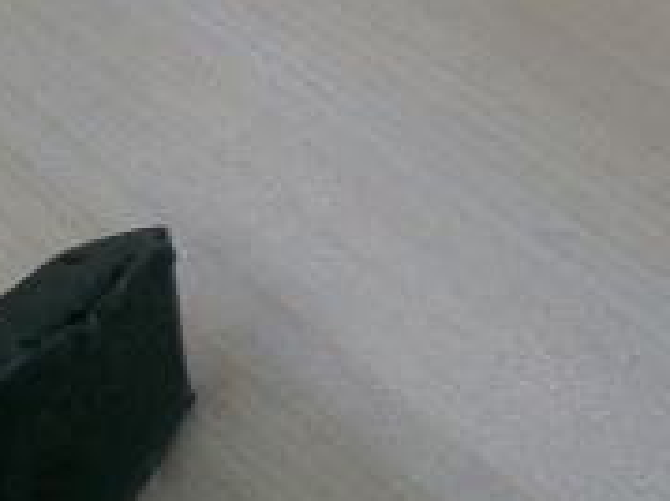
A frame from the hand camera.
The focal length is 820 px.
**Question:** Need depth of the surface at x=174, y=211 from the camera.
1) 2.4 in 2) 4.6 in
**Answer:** 2)

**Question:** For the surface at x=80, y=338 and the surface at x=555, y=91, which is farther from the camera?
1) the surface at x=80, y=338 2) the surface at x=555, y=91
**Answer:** 2)

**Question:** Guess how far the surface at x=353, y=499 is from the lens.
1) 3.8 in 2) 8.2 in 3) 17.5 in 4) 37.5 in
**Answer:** 1)

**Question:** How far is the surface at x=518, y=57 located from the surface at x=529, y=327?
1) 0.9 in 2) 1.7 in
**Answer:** 2)

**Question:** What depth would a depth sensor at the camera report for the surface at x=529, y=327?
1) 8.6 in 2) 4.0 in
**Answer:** 2)

